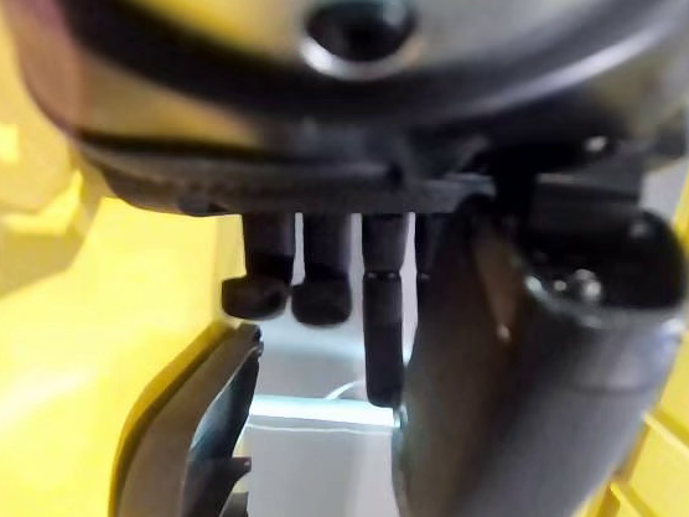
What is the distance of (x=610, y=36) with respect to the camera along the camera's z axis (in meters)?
0.04

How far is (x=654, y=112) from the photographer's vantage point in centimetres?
4.2

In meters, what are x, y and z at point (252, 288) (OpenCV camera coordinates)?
(-0.032, 0.011, 0.129)

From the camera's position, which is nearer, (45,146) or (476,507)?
(476,507)

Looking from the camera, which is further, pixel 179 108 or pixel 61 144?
pixel 61 144

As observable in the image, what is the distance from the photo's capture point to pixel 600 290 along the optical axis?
0.04 m

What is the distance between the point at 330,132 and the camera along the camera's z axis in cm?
4.5

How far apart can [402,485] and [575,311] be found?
0.07 metres

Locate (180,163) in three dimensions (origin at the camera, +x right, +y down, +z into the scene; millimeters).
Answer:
(-22, -13, 53)

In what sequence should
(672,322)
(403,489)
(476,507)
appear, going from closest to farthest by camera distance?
1. (672,322)
2. (476,507)
3. (403,489)

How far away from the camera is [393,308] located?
136mm

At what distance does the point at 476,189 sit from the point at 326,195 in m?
0.02

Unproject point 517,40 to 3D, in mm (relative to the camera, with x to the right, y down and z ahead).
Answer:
(18, -22, 39)

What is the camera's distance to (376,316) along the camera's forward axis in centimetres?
13.6

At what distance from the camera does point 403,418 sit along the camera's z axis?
0.09 m

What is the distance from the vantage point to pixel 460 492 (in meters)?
0.06

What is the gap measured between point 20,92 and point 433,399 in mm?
185

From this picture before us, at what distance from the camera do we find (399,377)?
0.466ft

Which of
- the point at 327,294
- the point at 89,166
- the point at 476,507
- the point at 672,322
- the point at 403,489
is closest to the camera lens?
the point at 672,322

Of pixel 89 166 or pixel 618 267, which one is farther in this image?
pixel 89 166

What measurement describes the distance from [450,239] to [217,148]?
0.120 feet

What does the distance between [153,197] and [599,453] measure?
0.413 feet
